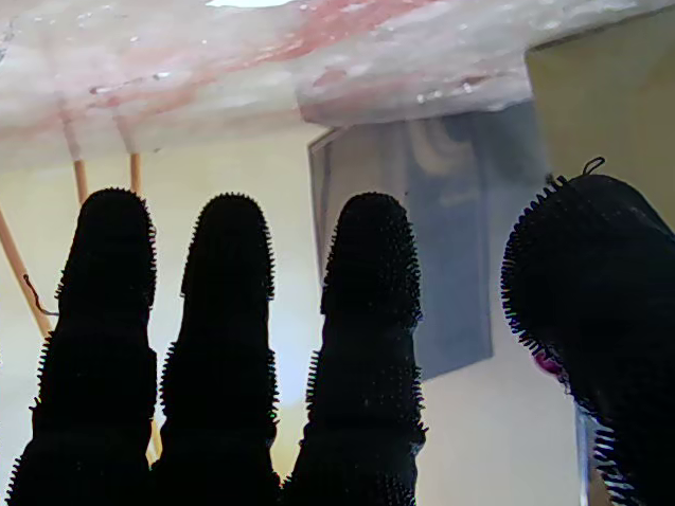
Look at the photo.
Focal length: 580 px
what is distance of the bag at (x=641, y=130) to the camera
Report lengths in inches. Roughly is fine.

18 in

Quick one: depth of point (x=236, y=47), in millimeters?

253 mm

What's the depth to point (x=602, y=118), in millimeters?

478 mm

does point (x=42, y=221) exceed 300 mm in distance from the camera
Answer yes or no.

Yes

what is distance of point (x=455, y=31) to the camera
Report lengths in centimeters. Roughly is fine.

33 cm

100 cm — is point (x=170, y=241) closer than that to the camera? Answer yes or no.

Yes

